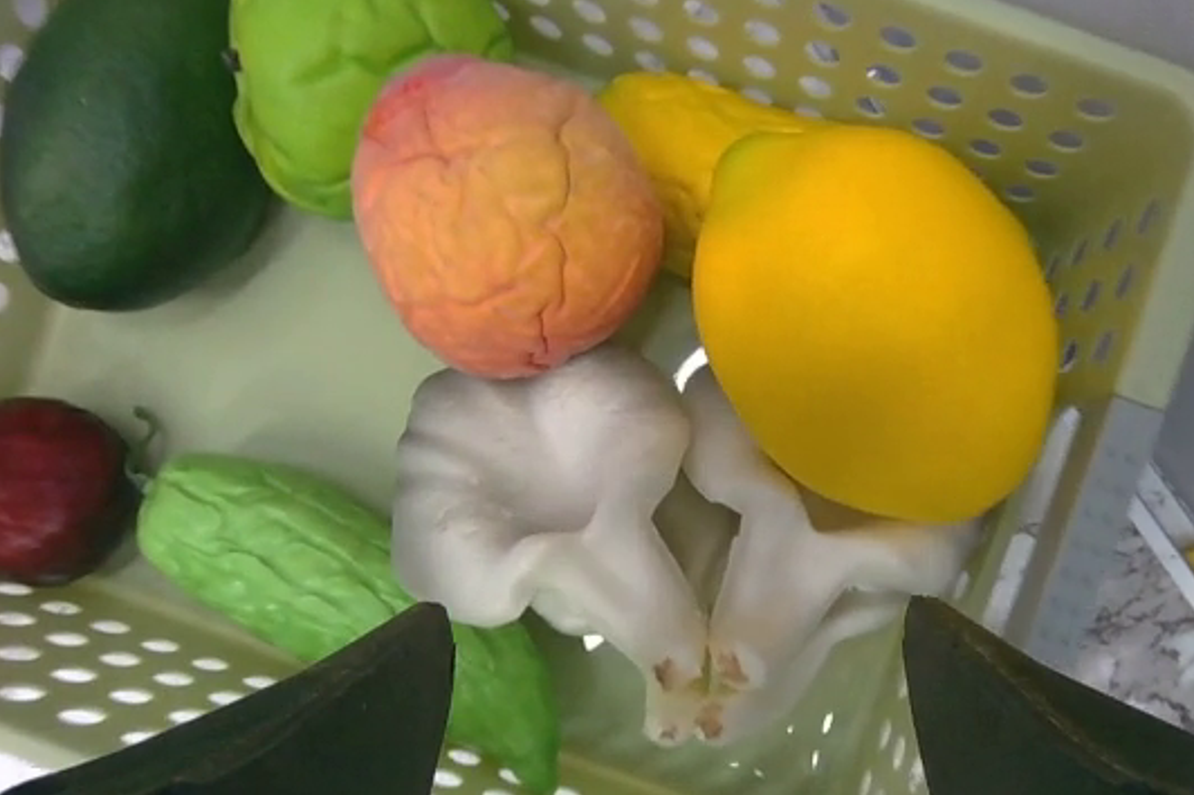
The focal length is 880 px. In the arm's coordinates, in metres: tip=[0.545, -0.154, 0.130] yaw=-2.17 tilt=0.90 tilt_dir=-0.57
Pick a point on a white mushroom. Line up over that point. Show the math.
White mushroom: pixel (546, 488)
Spot straight below the gripper: (692, 596)
Error right in the picture ≈ -0.035 m
Error up in the picture ≈ 0.026 m
Picture right, in the arm's axes = (cos(yaw), sin(yaw)) = (cos(-2.17), sin(-2.17)) = (-0.564, -0.826)
Picture up, in the arm's axes = (-sin(yaw), cos(yaw)) = (0.826, -0.564)
Move = error right × picture right + error up × picture up = -0.035 × (-0.564, -0.826) + 0.026 × (0.826, -0.564) = (0.041, 0.014) m
Goal = tip + move = (0.545, -0.154) + (0.041, 0.014) = (0.586, -0.140) m
Length of the move = √(0.041² + 0.014²) = 0.043 m
Lined up to begin with (within 0.02 m)? 0.043 ≥ 0.02, so no
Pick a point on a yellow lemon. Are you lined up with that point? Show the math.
Yellow lemon: pixel (885, 320)
Spot straight below the gripper: (692, 596)
Error right in the picture ≈ 0.037 m
Error up in the picture ≈ 0.052 m
Picture right, in the arm's axes = (cos(yaw), sin(yaw)) = (cos(-2.17), sin(-2.17)) = (-0.564, -0.826)
Picture up, in the arm's axes = (-sin(yaw), cos(yaw)) = (0.826, -0.564)
Move = error right × picture right + error up × picture up = 0.037 × (-0.564, -0.826) + 0.052 × (0.826, -0.564) = (0.022, -0.060) m
Goal = tip + move = (0.545, -0.154) + (0.022, -0.060) = (0.567, -0.214) m
Length of the move = √(0.022² + (-0.060)²) = 0.064 m
Lined up (within 0.02 m)? 0.064 ≥ 0.02, so no
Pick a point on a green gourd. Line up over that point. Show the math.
Green gourd: pixel (301, 569)
Spot straight below the gripper: (692, 596)
Error right in the picture ≈ -0.100 m
Error up in the picture ≈ 0.007 m
Picture right, in the arm's axes = (cos(yaw), sin(yaw)) = (cos(-2.17), sin(-2.17)) = (-0.564, -0.826)
Picture up, in the arm's axes = (-sin(yaw), cos(yaw)) = (0.826, -0.564)
Move = error right × picture right + error up × picture up = -0.100 × (-0.564, -0.826) + 0.007 × (0.826, -0.564) = (0.062, 0.079) m
Goal = tip + move = (0.545, -0.154) + (0.062, 0.079) = (0.607, -0.075) m
Length of the move = √(0.062² + 0.079²) = 0.100 m
Lined up to begin with (within 0.02 m)? 0.100 ≥ 0.02, so no
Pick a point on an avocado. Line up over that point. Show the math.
Avocado: pixel (113, 140)
Spot straight below the gripper: (692, 596)
Error right in the picture ≈ -0.139 m
Error up in the picture ≈ 0.112 m
Picture right, in the arm's axes = (cos(yaw), sin(yaw)) = (cos(-2.17), sin(-2.17)) = (-0.564, -0.826)
Picture up, in the arm's axes = (-sin(yaw), cos(yaw)) = (0.826, -0.564)
Move = error right × picture right + error up × picture up = -0.139 × (-0.564, -0.826) + 0.112 × (0.826, -0.564) = (0.171, 0.052) m
Goal = tip + move = (0.545, -0.154) + (0.171, 0.052) = (0.716, -0.102) m
Length of the move = √(0.171² + 0.052²) = 0.179 m
Lined up to begin with (within 0.02 m)? 0.179 ≥ 0.02, so no
